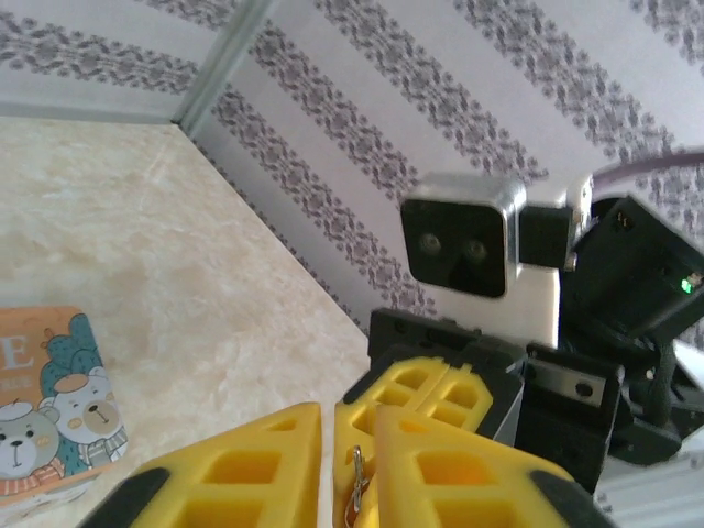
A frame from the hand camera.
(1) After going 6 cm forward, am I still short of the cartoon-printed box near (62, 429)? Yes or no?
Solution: Yes.
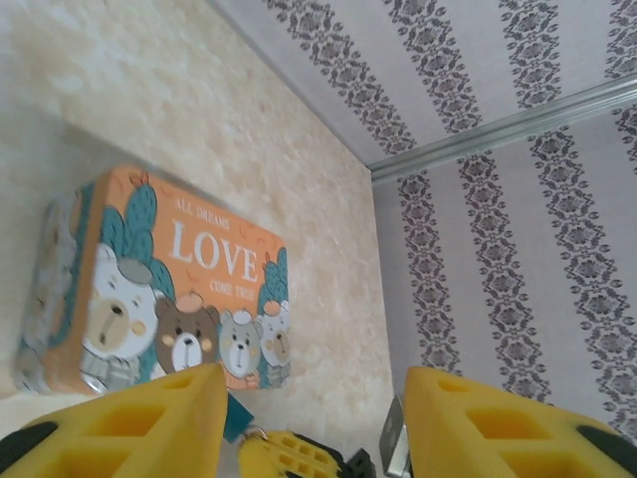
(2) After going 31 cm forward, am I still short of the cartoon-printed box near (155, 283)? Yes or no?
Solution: No.
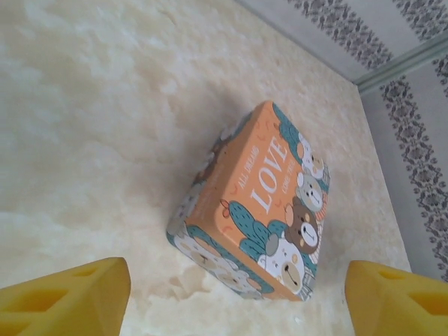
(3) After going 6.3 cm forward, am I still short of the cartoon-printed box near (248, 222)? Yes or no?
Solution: Yes.
